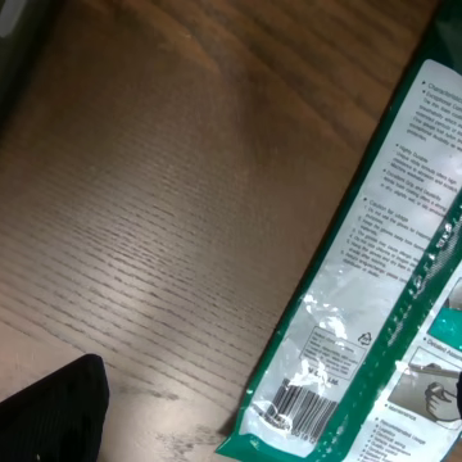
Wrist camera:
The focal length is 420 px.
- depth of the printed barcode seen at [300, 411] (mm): 251
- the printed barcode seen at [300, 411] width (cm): 3.6
